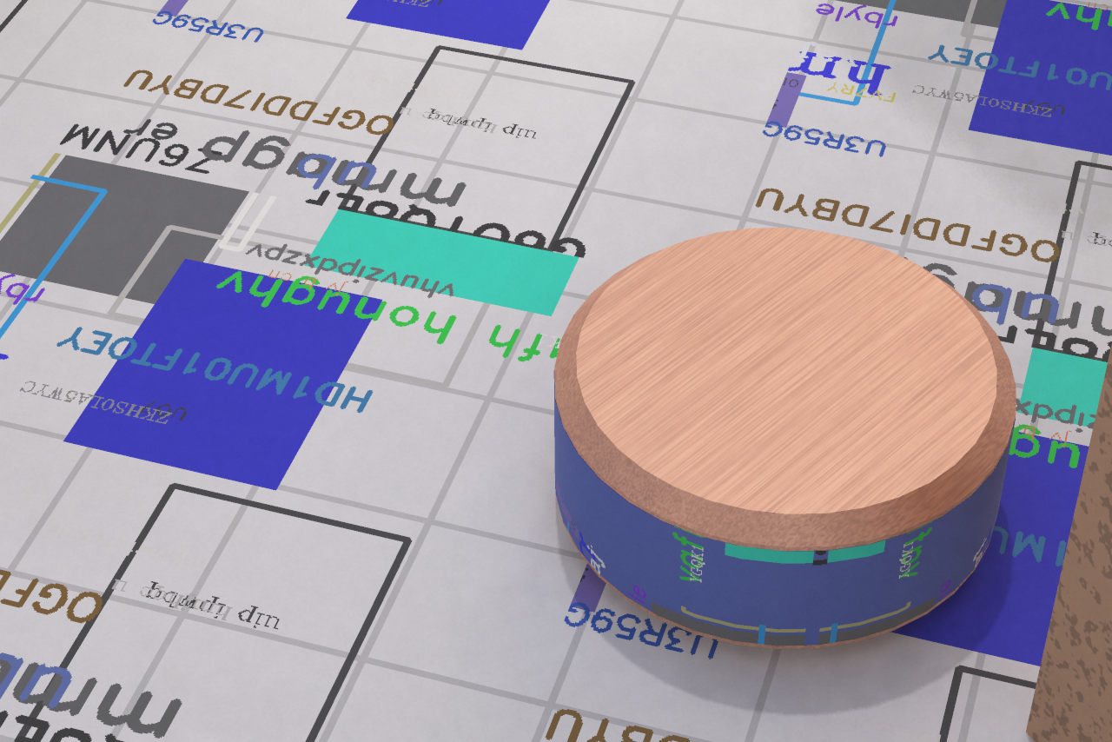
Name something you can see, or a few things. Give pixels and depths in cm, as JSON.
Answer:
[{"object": "can", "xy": [781, 437], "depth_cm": 40.0}]

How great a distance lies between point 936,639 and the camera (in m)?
0.411

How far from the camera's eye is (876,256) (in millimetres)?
436

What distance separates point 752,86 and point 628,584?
16.8 cm

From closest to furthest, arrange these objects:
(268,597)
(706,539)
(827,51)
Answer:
(706,539) → (268,597) → (827,51)

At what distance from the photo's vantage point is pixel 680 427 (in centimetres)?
40.2

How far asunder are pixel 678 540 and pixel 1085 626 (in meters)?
0.071

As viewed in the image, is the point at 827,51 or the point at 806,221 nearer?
the point at 806,221

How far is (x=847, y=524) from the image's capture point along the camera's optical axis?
1.269 feet

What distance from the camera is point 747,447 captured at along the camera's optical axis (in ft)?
1.306

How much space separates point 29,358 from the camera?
0.468 m

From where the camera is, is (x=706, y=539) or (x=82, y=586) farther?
(x=82, y=586)

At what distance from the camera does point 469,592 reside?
0.420 meters

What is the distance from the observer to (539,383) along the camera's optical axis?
0.461m

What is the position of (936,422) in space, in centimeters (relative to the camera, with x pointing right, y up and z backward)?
(6.8, -0.9, -40.2)

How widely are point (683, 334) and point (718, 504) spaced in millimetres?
43

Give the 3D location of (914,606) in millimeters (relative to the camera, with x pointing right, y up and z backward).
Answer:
(64, -42, -406)

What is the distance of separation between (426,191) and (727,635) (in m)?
0.148
